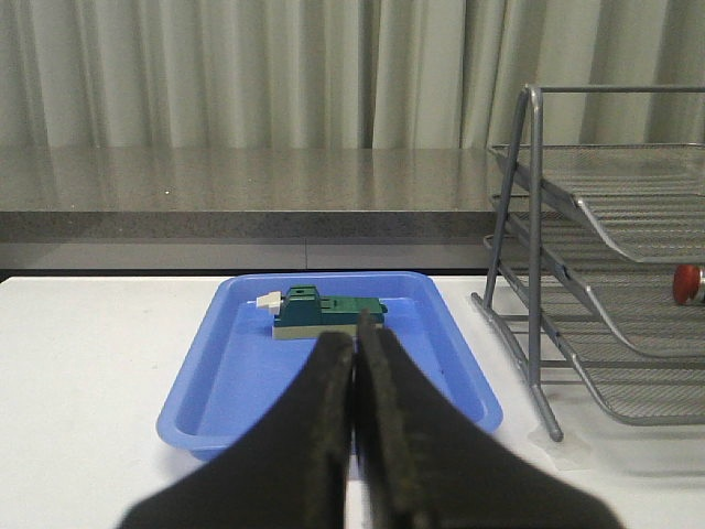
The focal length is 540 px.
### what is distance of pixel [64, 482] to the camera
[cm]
38.6

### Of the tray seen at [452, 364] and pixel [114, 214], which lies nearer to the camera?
tray seen at [452, 364]

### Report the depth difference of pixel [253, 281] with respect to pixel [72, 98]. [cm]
-62.3

